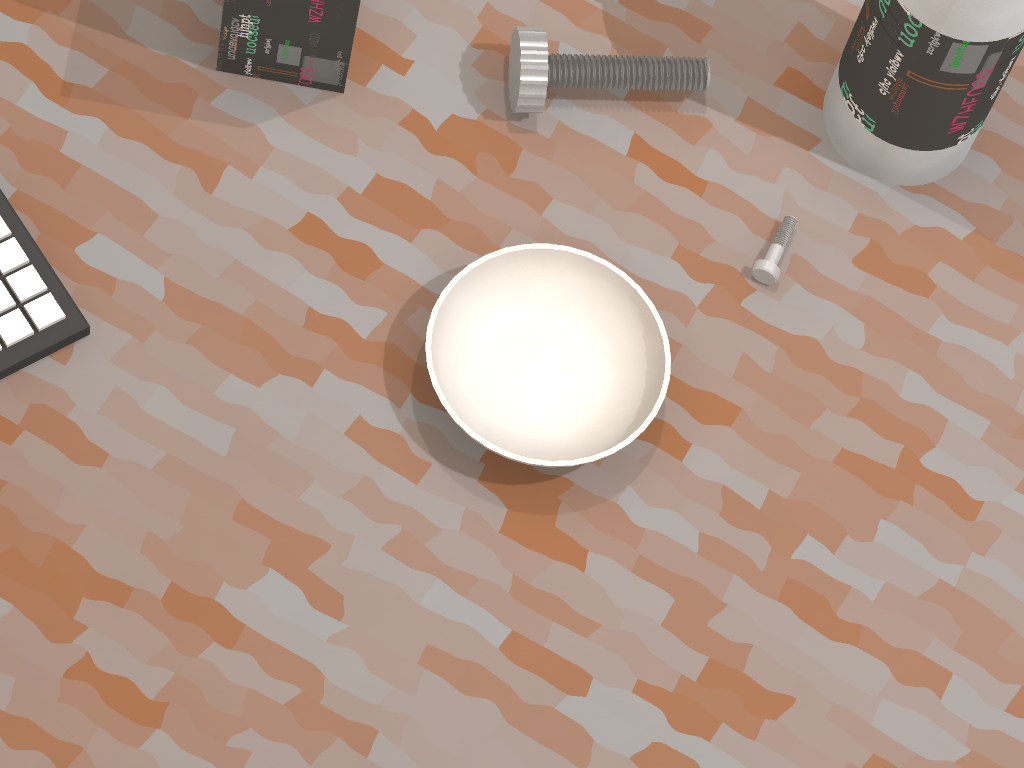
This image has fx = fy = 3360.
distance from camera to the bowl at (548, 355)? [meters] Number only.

1.81

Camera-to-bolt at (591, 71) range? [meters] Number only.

1.86

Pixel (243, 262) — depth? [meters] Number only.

1.82

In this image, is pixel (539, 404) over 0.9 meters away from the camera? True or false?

True.

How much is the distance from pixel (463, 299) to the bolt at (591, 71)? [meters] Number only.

0.16

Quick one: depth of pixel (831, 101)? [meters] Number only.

1.89

